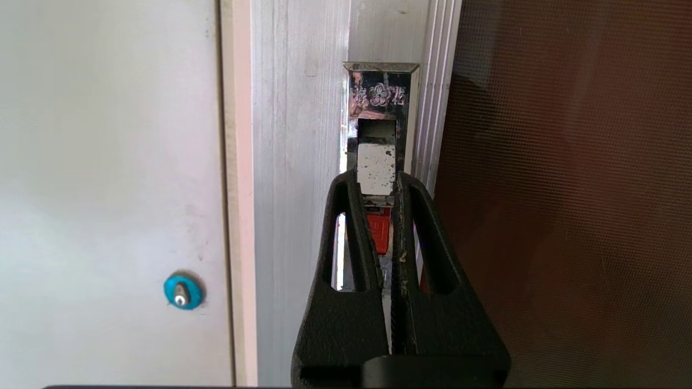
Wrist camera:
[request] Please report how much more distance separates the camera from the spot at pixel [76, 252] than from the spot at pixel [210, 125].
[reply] Just about 2.9 inches.
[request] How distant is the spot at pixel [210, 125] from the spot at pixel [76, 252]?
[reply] Roughly 10.3 inches in a straight line.
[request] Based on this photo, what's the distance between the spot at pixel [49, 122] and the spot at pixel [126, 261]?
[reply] Around 7.4 inches, point to point.
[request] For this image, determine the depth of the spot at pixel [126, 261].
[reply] Its depth is about 18.5 inches.
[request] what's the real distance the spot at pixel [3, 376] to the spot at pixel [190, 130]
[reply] About 20.2 inches.
